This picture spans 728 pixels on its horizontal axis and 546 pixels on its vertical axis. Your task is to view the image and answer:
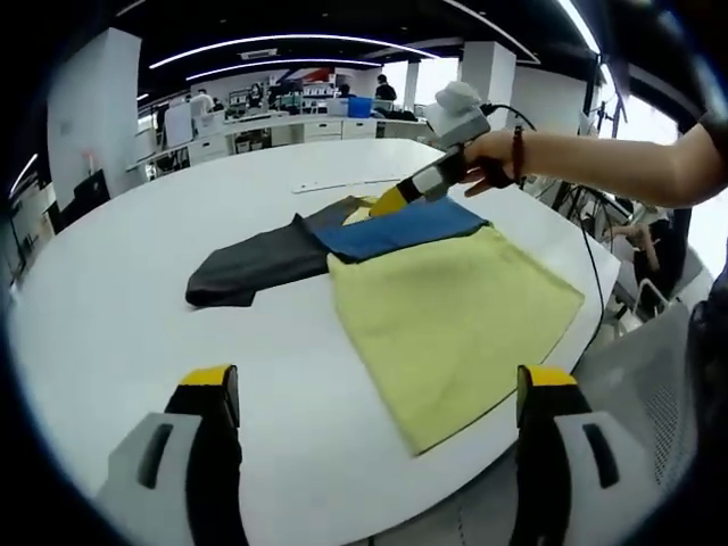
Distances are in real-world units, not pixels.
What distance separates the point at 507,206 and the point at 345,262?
492mm

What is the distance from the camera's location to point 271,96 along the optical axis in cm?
407.1

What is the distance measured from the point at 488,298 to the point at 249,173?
71.2 centimetres

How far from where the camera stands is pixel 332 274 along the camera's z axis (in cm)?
30.0

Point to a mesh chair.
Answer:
[654,375]

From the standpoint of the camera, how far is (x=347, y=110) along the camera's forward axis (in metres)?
2.27

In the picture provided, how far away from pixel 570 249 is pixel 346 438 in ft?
1.89

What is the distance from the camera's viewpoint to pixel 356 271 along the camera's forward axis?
1.001 ft

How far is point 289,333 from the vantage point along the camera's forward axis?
228mm

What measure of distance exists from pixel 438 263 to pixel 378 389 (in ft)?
0.66

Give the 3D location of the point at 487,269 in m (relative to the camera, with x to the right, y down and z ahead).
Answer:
(0.170, 0.001, 0.336)

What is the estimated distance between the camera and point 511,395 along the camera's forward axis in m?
0.18

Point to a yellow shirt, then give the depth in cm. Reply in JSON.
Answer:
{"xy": [454, 307], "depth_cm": 27.2}

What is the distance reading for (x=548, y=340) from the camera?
23.5 cm

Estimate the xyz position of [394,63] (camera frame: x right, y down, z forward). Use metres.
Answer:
(0.517, -5.541, 4.724)

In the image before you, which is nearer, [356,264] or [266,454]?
[266,454]

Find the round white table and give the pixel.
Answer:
[104, 331]

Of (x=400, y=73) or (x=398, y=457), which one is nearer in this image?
(x=398, y=457)

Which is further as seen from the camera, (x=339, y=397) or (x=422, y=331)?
(x=422, y=331)

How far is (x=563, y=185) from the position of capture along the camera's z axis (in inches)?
29.29
